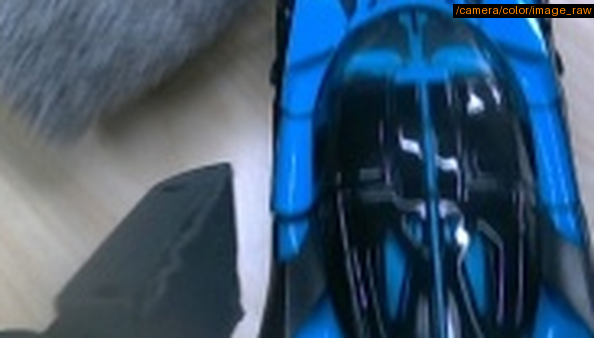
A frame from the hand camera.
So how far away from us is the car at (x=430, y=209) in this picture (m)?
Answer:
0.127
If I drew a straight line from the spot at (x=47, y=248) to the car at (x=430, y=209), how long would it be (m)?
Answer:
0.095
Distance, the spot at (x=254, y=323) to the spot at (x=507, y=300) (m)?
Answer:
0.059
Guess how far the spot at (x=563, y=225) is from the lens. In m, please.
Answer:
0.128
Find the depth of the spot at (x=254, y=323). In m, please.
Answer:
0.156
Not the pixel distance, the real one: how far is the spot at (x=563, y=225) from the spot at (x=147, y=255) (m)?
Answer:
0.085
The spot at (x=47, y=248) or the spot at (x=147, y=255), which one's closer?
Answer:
spot at (x=147, y=255)
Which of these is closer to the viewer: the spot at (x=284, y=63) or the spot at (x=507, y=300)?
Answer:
spot at (x=507, y=300)
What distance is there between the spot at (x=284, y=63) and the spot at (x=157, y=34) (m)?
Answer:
0.030
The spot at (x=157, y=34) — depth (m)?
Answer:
0.169
